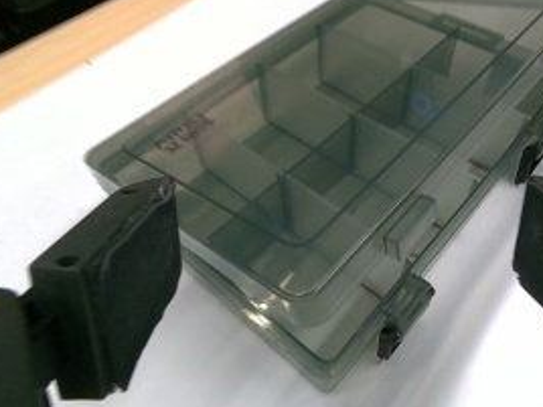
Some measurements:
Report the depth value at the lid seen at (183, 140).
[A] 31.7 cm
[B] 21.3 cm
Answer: B
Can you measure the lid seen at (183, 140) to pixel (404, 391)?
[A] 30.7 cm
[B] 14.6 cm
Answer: B
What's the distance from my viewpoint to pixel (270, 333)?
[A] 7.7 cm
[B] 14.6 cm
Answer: B
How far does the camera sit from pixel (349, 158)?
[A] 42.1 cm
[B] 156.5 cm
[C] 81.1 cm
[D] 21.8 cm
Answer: D
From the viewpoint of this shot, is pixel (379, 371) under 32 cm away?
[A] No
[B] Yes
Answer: B
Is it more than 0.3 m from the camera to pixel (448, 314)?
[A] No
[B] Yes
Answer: A
